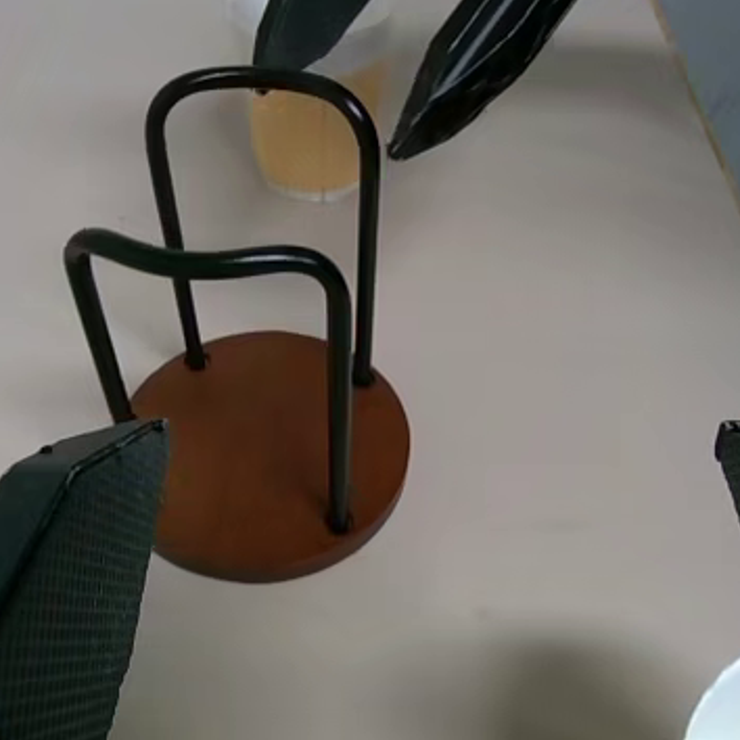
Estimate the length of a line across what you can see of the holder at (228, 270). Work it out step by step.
True span ≈ 15.6 cm
Endpoints: (208, 69), (261, 582)
Apparent span = √((261 - 208)² + (582 - 69)²) = 516 px
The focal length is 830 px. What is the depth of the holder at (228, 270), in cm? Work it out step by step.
Depth = focal length × true span / apparent span = 830 × 15.6 / 516 = 25.1 cm
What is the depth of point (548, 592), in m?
0.267
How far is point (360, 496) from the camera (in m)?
0.281
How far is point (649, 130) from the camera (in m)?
0.437
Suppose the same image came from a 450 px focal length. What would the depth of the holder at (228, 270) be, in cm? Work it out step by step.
Depth = focal length × true span / apparent span = 450 × 15.6 / 516 = 13.6 cm
